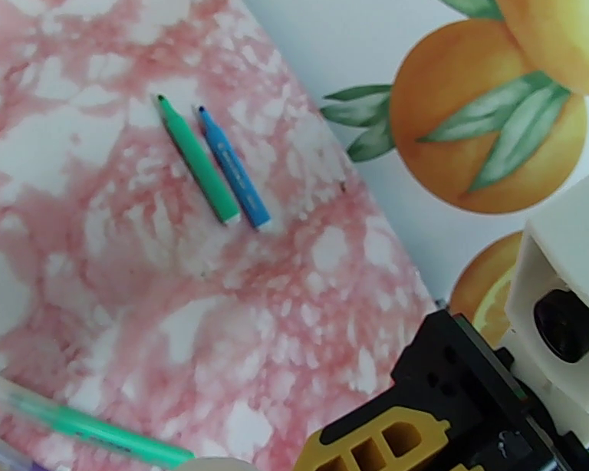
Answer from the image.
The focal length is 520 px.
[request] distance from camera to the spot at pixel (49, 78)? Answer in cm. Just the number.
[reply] 32.3
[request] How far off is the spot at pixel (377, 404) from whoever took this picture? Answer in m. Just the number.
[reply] 0.153
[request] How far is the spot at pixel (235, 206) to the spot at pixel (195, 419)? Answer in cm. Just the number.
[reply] 17.2
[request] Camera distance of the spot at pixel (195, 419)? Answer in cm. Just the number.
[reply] 31.5
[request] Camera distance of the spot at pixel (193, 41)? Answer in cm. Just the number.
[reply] 49.0
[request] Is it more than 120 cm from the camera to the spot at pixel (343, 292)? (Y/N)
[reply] N
